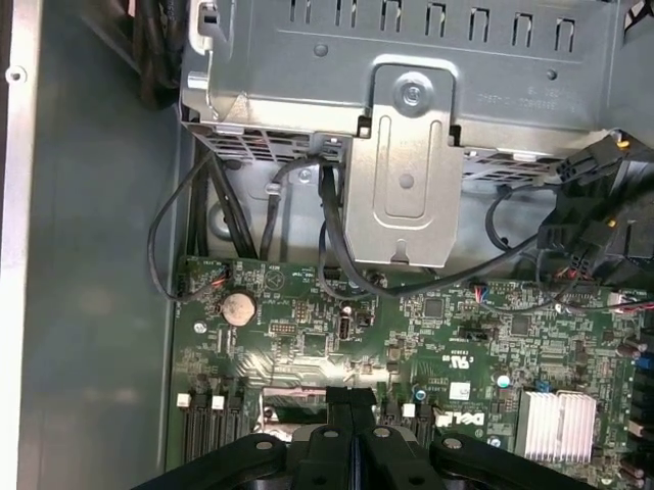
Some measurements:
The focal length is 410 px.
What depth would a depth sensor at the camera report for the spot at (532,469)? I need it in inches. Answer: Somewhere near 3.7 inches.
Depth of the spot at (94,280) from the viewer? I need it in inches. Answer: Approximately 6.2 inches.
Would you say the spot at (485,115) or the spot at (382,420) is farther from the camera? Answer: The spot at (382,420) is more distant.
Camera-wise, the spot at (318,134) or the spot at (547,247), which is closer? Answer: The spot at (318,134), by the look of it.
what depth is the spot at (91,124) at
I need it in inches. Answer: Its depth is about 5.7 inches.
